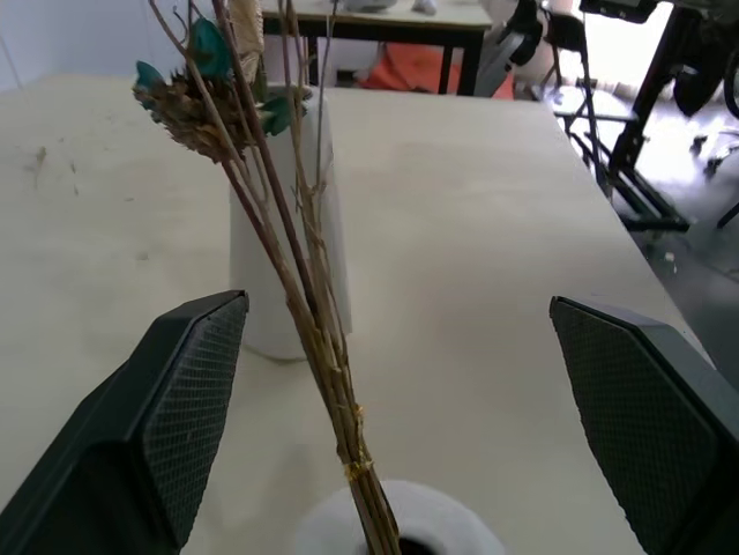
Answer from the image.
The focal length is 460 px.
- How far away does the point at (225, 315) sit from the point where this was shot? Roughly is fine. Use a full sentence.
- From the lens, the point at (225, 315) is about 3 inches away.
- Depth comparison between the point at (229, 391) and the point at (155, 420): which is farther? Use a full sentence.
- When the point at (229, 391) and the point at (155, 420) are compared by camera distance, the farther is the point at (229, 391).
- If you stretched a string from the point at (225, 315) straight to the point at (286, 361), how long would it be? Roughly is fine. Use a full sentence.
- Measured point to point, the point at (225, 315) and the point at (286, 361) are 7 inches apart.
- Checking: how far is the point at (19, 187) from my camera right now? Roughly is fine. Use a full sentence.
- The point at (19, 187) appears at a camera distance of 17 inches.
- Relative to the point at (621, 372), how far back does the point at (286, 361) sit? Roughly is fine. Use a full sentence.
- The difference in camera distance, the point at (286, 361) minus the point at (621, 372), is 8 inches.
